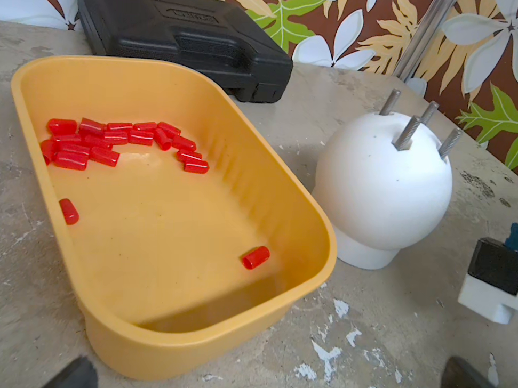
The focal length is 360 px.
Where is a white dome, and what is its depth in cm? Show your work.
Position in the image: (383, 193)
Edge pixels: (347, 122), (428, 234)
Apparent size = sqrt((428 - 347)^2 + (234 - 122)^2) = 138 px
True size ≈ 10.9 cm
Depth = focal length * true size / apparent size = 360 * 10.9 / 138 = 28.4 cm
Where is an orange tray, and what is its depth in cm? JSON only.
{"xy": [185, 348], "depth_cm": 15.9}
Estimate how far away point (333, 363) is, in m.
0.250
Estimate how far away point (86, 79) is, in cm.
29.8
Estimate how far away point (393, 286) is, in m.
0.328
